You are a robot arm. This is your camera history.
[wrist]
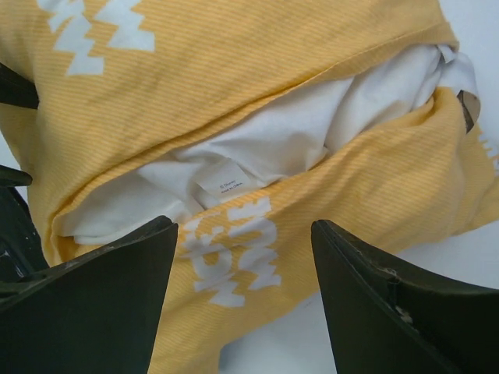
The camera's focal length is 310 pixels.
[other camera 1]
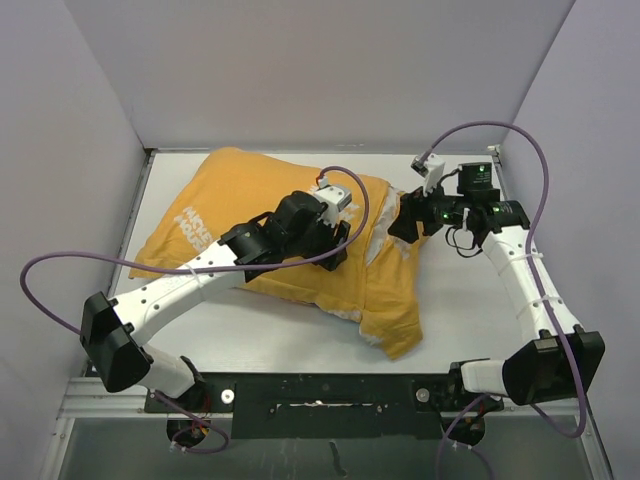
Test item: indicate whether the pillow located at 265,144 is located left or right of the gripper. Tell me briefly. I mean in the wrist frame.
My answer: right.

